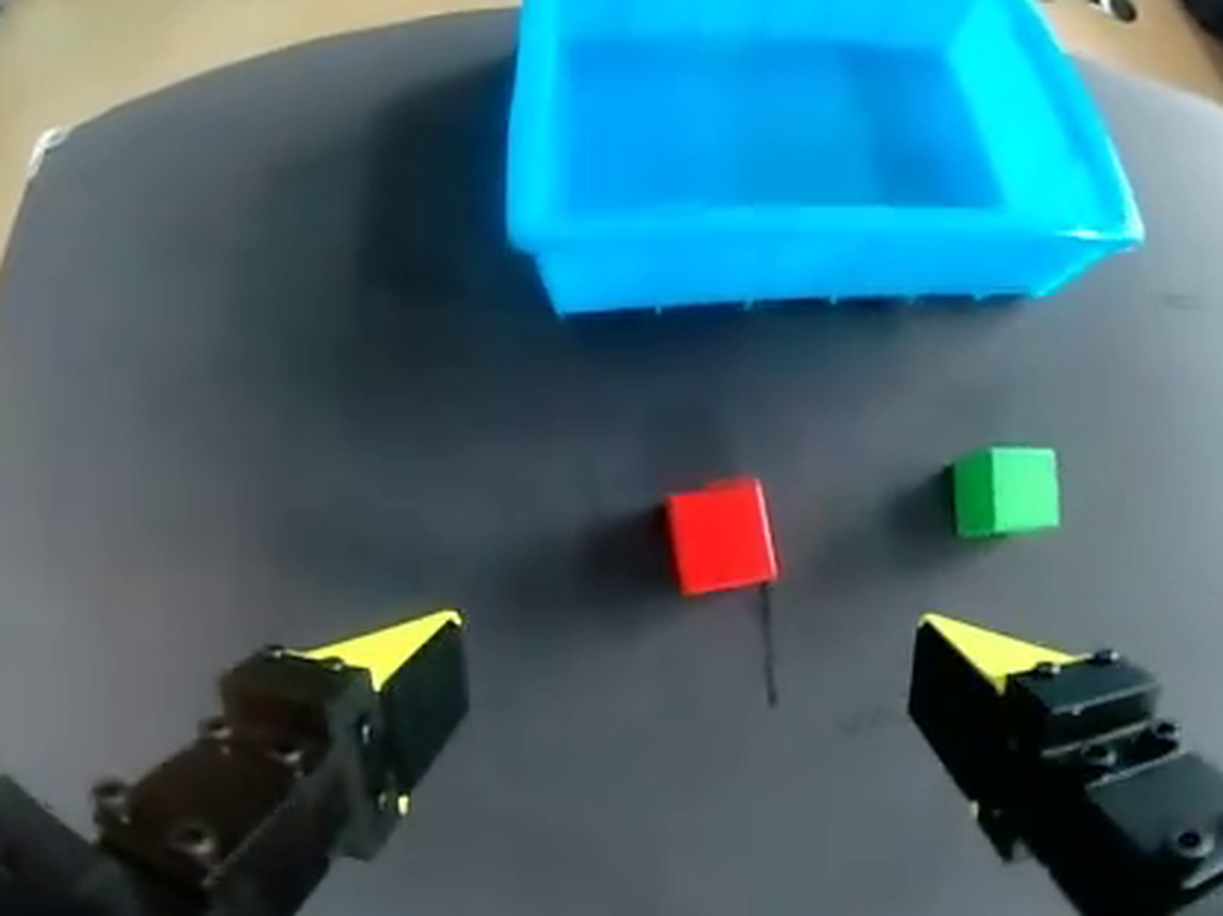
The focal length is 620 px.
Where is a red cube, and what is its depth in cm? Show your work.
Position in the image: (722, 533)
Edges: (709, 485), (730, 589)
Apparent span = √((730 - 709)² + (589 - 485)²) = 106 px
Physical span ≈ 3.3 cm
Depth = focal length · physical span / apparent span = 620 · 3.3 / 106 = 19.3 cm
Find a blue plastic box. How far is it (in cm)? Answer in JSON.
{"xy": [804, 276], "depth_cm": 21.7}
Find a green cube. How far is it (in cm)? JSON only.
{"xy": [1002, 491], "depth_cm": 19.8}
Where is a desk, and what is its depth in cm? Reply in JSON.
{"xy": [220, 385], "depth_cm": 21.0}
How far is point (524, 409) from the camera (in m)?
0.221
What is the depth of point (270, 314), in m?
0.221
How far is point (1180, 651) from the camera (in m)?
0.212
